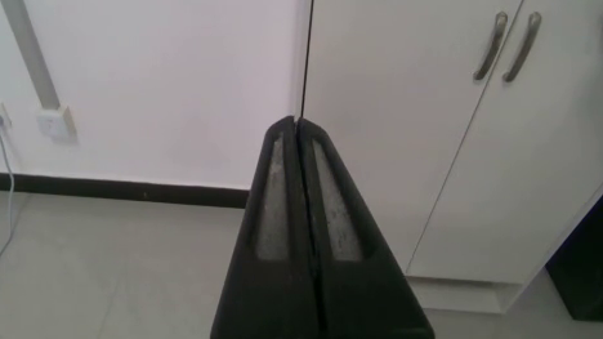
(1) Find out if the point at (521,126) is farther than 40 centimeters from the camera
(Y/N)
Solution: Y.
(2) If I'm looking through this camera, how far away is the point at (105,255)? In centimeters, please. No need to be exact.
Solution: 101 centimeters.
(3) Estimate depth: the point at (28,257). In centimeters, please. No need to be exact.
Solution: 99 centimeters.
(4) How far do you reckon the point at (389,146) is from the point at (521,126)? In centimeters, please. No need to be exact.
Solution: 18 centimeters.
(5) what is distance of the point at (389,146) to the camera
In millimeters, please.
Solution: 648 millimeters.
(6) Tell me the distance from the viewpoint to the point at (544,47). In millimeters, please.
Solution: 539 millimeters.
